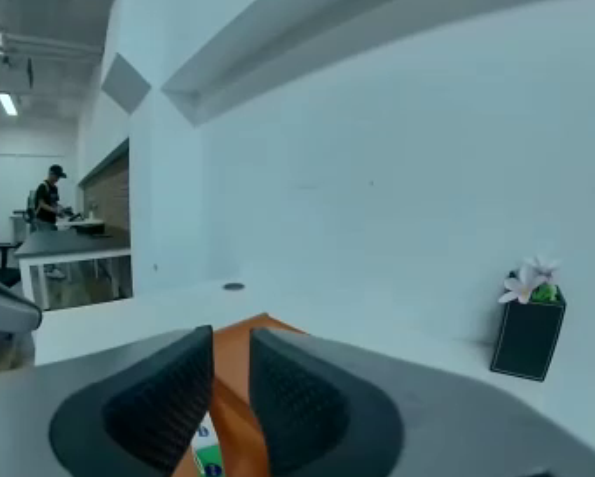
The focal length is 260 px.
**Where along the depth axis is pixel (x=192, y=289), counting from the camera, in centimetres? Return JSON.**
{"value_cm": 76.5}

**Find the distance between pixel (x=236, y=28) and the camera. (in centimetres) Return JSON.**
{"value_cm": 58.7}

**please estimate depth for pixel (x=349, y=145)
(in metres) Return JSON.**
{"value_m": 0.597}

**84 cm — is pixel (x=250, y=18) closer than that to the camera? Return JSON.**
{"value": true}

